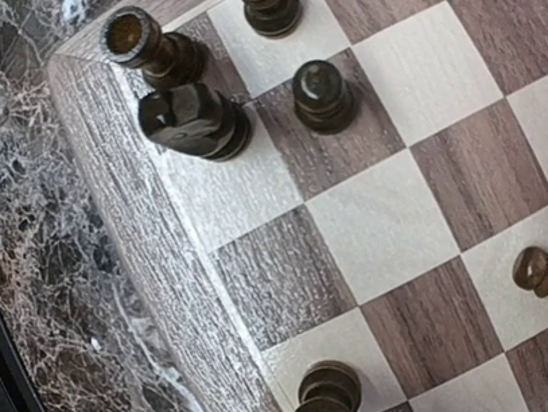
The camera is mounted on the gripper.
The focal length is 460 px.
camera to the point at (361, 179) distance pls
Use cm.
I'd say 11.6 cm.
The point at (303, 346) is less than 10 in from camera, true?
Yep
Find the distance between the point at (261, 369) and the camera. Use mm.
I'd say 123 mm.
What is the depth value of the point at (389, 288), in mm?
The camera is 115 mm from the point at (389, 288).
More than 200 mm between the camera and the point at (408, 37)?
Nope
